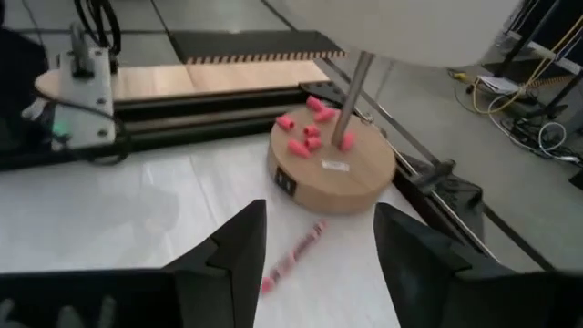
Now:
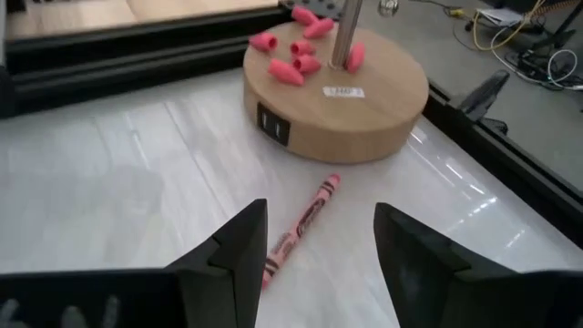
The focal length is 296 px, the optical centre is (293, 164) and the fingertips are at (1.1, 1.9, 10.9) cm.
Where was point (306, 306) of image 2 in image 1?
[296, 317]
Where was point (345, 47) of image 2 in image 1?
[341, 134]
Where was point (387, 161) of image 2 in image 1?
[360, 216]
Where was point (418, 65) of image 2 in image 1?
[391, 150]
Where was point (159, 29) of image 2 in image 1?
[210, 100]
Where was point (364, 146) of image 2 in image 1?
[345, 204]
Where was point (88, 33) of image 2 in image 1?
[158, 99]
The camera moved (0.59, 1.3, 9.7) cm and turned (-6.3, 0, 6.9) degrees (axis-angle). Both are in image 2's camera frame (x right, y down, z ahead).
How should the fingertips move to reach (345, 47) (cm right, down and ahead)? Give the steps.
Match in image 1: (341, 134)
Lens distortion: small
Without the rotation = (341, 134) rotated by (6.3, 0, -6.9) degrees = (336, 95)
Shift in y = 95 - 47 = 48 px
Pixels from centre = 95 - 164 = -69 px
Depth = (focal length * move down - pixels from centre * move ahead) / shift = (296 * 1.3 - (-69) * 9.7) / 48 = (384.8 - (-669.3)) / 48 = 1054.1 / 48 = 22.0 cm
Right of the camera = (x - centre x) * depth / focal length = (345 - 293) * 22.0 / 296 = 3.9 cm
Down from the camera = (y - centre y) * depth / focal length = (47 - 164) * 22.0 / 296 = -8.7 cm
From the fingertips = (right, down, depth) - fingertips = (3.9, -8.7, 22.0) - (1.1, 1.9, 10.9) = (2.8, -10.6, 11.1) cm
Between the fingers? no
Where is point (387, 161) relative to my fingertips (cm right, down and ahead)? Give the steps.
Match in image 1: (360, 216)
Lens distortion: small
Without the rotation = (360, 216) rotated by (6.3, 0, -6.9) degrees = (363, 175)
Shift in x = 363 - 387 = -24 px
Pixels from centre = 363 - 293 = 70 px
Depth = (focal length * move right - pixels from centre * move ahead) / shift = (296 * 0.59 - 70 * 9.7) / (-24) = (174.64 - 679) / (-24) = -504.36 / (-24) = 21.0 cm
Right of the camera = (x - centre x) * depth / focal length = (387 - 293) * 21.0 / 296 = 6.7 cm
Down from the camera = (y - centre y) * depth / focal length = (161 - 164) * 21.0 / 296 = -0.2 cm
From the fingertips = (right, down, depth) - fingertips = (6.7, -0.2, 21.0) - (1.1, 1.9, 10.9) = (5.6, -2.1, 10.1) cm
Between the fingers? no
